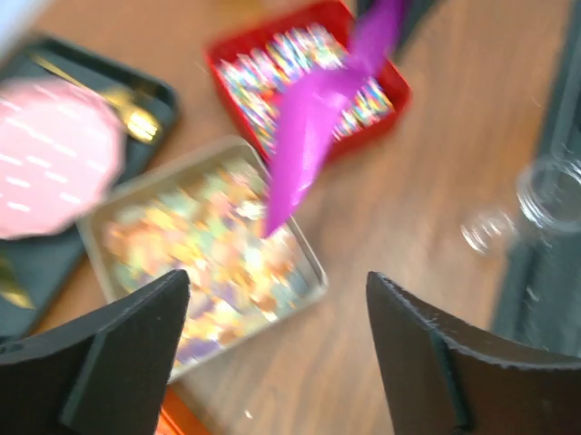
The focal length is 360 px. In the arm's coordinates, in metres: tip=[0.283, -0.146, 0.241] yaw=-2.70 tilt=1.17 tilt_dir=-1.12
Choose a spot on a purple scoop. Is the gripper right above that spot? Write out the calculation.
Purple scoop: at (313, 101)
Going straight down, the gripper lands at: (288, 315)
Offset right in the picture ≈ 0.018 m
Offset up in the picture ≈ 0.104 m
Picture right, in the arm's axes = (cos(yaw), sin(yaw)) = (cos(-2.70), sin(-2.70)) = (-0.904, -0.427)
Picture up, in the arm's axes = (-sin(yaw), cos(yaw)) = (0.427, -0.904)
Move = offset right × picture right + offset up × picture up = 0.018 × (-0.904, -0.427) + 0.104 × (0.427, -0.904) = (0.028, -0.102) m
Goal = tip + move = (0.283, -0.146) + (0.028, -0.102) = (0.311, -0.248) m
Length of the move = √(0.028² + (-0.102)²) = 0.106 m
Lined up (within 0.02 m)? 0.106 ≥ 0.02, so no
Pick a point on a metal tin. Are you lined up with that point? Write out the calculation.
Metal tin: at (198, 163)
Going straight down, the gripper lands at: (288, 315)
Offset right in the picture ≈ -0.095 m
Offset up in the picture ≈ 0.151 m
Picture right, in the arm's axes = (cos(yaw), sin(yaw)) = (cos(-2.70), sin(-2.70)) = (-0.904, -0.427)
Picture up, in the arm's axes = (-sin(yaw), cos(yaw)) = (0.427, -0.904)
Move = offset right × picture right + offset up × picture up = -0.095 × (-0.904, -0.427) + 0.151 × (0.427, -0.904) = (0.150, -0.096) m
Goal = tip + move = (0.283, -0.146) + (0.150, -0.096) = (0.433, -0.242) m
Length of the move = √(0.150² + (-0.096)²) = 0.178 m
Lined up (within 0.02 m)? 0.178 ≥ 0.02, so no
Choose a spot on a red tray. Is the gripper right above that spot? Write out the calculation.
Red tray: at (331, 14)
Going straight down, the gripper lands at: (288, 315)
Offset right in the picture ≈ 0.053 m
Offset up in the picture ≈ 0.372 m
Picture right, in the arm's axes = (cos(yaw), sin(yaw)) = (cos(-2.70), sin(-2.70)) = (-0.904, -0.427)
Picture up, in the arm's axes = (-sin(yaw), cos(yaw)) = (0.427, -0.904)
Move = offset right × picture right + offset up × picture up = 0.053 × (-0.904, -0.427) + 0.372 × (0.427, -0.904) = (0.111, -0.359) m
Goal = tip + move = (0.283, -0.146) + (0.111, -0.359) = (0.394, -0.505) m
Length of the move = √(0.111² + (-0.359)²) = 0.376 m
Lined up (within 0.02 m)? 0.376 ≥ 0.02, so no
